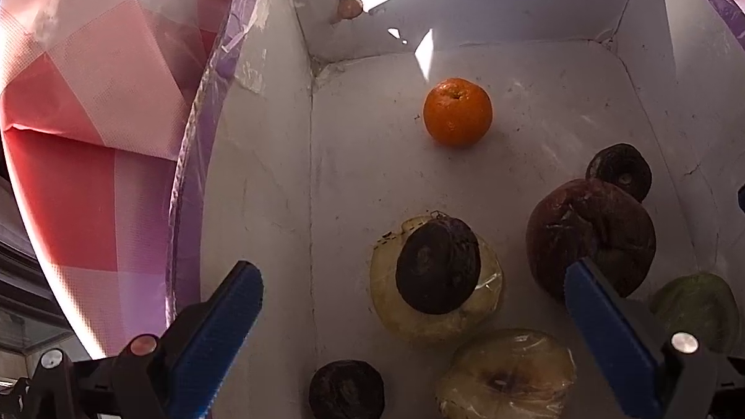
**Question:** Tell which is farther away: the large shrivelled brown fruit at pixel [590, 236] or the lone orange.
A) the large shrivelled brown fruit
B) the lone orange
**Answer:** B)

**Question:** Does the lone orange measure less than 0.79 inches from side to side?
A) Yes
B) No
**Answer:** B)

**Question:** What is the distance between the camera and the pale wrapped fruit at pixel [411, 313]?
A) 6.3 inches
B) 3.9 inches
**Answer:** A)

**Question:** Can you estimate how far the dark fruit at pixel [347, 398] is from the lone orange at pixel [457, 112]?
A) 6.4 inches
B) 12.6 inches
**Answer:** A)

